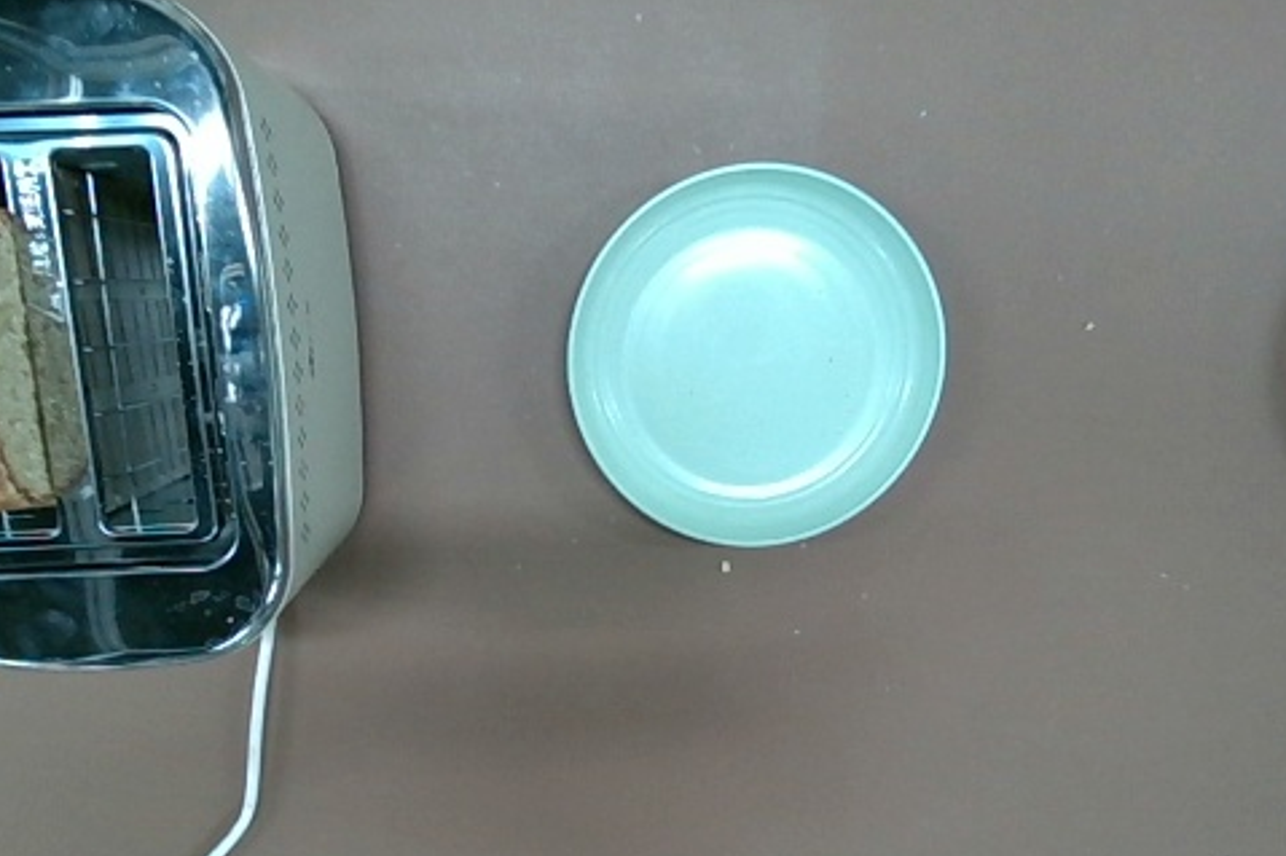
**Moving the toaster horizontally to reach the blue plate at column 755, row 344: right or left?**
right

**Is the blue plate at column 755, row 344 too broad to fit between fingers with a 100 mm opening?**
Yes

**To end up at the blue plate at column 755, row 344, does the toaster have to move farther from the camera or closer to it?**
farther

